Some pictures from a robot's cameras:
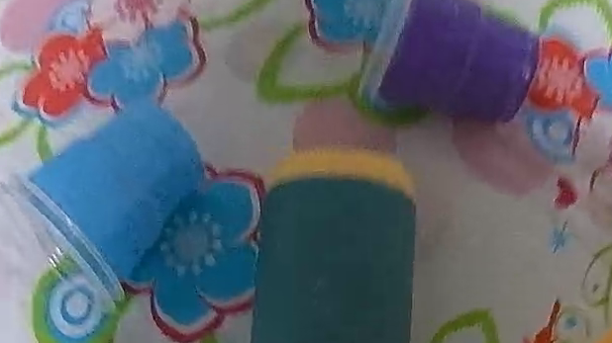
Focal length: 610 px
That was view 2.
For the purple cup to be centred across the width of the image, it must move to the left.
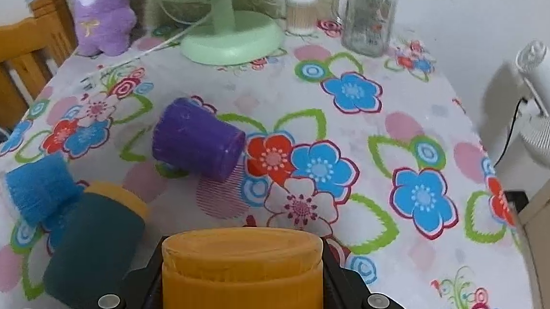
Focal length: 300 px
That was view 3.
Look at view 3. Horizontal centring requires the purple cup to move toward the right.
